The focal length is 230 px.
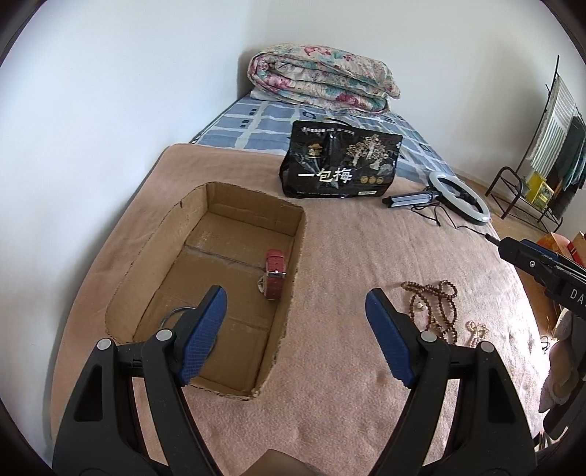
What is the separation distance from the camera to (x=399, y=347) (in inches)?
2.73

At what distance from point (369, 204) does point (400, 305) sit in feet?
0.77

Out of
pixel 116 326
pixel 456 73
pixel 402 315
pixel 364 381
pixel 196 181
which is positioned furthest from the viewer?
pixel 456 73

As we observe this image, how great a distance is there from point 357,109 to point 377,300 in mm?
1129

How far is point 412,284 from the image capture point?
326 mm

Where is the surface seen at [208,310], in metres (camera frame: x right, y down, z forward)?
(-0.037, 0.034, 0.089)

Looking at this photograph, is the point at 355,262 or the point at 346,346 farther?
the point at 355,262

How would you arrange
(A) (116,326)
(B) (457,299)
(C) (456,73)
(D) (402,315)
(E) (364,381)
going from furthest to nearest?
(C) (456,73) → (B) (457,299) → (E) (364,381) → (A) (116,326) → (D) (402,315)

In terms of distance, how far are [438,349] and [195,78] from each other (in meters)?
0.73

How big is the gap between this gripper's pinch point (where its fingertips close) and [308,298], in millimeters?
171

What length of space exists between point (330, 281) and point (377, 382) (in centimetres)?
15.7

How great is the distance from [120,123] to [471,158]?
2.32 metres

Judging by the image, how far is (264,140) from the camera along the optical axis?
0.62m

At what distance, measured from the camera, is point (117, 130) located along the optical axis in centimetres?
27.4

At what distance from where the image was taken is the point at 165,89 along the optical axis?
378 mm

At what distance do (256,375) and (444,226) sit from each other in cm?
50.9

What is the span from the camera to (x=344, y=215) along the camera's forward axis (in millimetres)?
421

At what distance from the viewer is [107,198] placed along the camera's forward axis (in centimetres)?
29.1

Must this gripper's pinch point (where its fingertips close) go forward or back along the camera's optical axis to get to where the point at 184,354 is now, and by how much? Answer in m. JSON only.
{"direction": "back", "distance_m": 0.068}

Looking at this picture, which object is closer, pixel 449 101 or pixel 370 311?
pixel 370 311

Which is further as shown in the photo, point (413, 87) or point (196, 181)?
point (413, 87)

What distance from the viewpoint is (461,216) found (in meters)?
0.51

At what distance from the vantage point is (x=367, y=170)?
43.0cm

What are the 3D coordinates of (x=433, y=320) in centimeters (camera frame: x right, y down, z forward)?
(21.8, 13.9, 28.5)

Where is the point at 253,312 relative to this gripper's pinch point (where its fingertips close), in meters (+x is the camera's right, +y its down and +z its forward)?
(-0.049, 0.063, 0.128)

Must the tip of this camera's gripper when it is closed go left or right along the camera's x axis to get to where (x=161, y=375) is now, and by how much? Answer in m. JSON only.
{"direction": "left", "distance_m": 0.040}

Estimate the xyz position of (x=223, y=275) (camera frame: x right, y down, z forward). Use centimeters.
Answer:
(-9.4, 5.9, 28.5)
